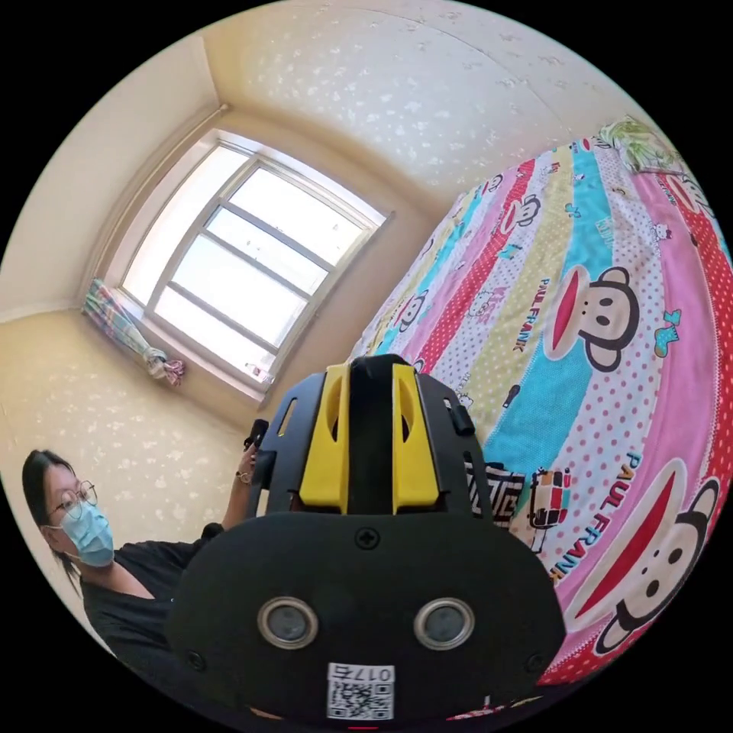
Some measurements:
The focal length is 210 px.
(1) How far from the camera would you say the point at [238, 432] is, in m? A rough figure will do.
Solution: 1.46 meters.
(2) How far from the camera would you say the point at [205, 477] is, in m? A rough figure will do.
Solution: 0.91 meters.
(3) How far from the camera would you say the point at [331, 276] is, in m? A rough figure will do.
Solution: 1.55 meters.
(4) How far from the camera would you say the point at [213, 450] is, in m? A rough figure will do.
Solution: 1.14 meters.
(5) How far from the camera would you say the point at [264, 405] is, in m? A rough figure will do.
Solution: 1.51 meters.
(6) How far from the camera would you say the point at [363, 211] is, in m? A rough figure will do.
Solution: 1.39 meters.
